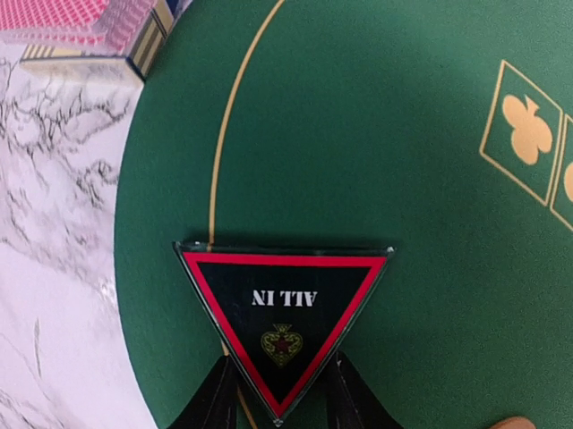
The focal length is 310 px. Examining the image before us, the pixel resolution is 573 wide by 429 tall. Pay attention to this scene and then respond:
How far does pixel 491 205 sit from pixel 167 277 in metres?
0.121

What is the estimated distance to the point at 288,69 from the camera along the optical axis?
0.105m

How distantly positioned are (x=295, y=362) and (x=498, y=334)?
0.081m

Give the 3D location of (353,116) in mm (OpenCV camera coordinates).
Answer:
(26, -34, 103)

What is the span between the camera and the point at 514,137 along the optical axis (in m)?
0.101

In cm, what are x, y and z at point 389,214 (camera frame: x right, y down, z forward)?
(3.7, 0.1, 9.9)

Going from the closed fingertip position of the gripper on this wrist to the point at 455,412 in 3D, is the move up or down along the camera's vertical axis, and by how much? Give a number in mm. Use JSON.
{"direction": "down", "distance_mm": 28}

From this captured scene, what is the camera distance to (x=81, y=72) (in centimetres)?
10.1

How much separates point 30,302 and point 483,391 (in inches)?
7.61

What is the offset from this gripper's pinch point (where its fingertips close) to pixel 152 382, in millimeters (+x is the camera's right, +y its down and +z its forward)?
(-48, 11, 1)

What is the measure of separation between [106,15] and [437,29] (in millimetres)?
130

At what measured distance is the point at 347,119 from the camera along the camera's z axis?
4.05 inches

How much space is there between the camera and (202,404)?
6.4cm

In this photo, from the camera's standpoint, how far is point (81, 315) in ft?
0.325

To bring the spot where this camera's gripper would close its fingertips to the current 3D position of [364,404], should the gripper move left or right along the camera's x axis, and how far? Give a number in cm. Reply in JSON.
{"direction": "right", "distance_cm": 1.9}

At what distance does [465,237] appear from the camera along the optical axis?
0.098 m

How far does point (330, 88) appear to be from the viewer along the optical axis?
104 millimetres

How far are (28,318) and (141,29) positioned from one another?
0.129 metres

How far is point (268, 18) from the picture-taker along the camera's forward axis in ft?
0.354

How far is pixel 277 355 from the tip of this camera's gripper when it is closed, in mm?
11

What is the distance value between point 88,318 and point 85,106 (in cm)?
8.7

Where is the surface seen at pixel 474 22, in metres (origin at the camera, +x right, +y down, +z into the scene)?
(0.093, -0.091, 0.107)
